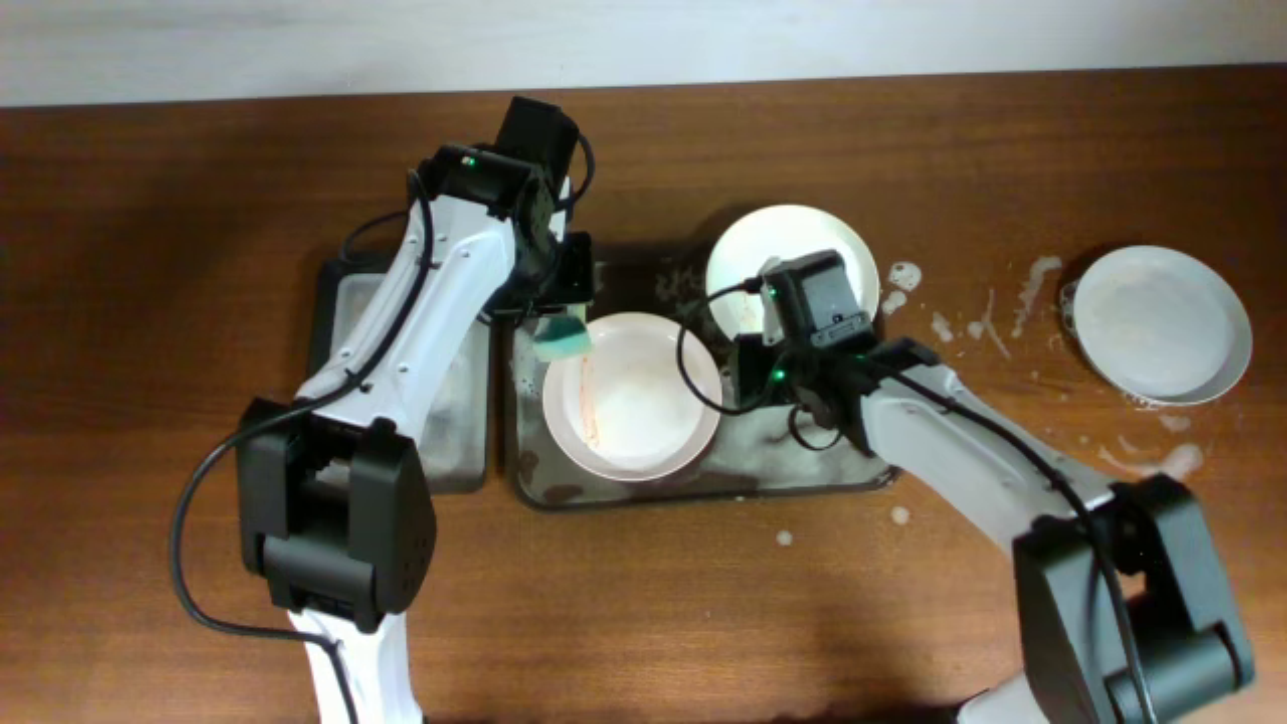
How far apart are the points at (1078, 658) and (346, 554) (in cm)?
38.3
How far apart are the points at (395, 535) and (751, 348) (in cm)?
40.3
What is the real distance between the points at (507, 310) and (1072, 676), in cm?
50.9
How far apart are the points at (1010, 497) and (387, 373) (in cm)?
34.7
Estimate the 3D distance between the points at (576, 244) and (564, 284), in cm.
3.7
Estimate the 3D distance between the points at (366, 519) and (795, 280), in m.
0.37
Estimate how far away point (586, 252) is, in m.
0.79
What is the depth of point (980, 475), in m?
0.52
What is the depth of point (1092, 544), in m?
0.48
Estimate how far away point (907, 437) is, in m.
0.59
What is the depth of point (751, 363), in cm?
80.7
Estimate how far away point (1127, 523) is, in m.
0.48
